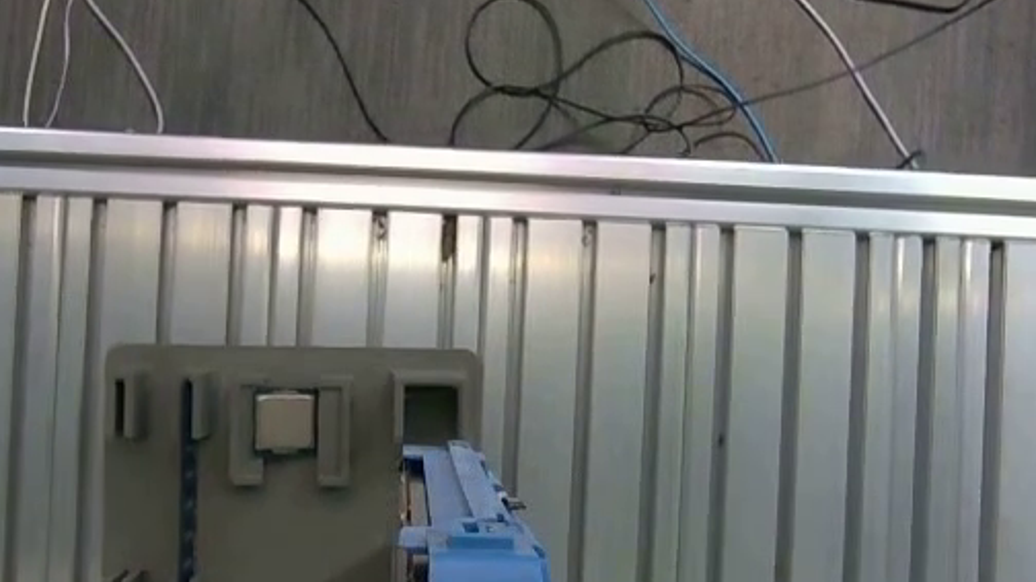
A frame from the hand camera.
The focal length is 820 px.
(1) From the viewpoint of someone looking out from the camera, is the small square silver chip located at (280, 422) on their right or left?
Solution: left
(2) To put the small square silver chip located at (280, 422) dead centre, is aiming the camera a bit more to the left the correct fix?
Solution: yes
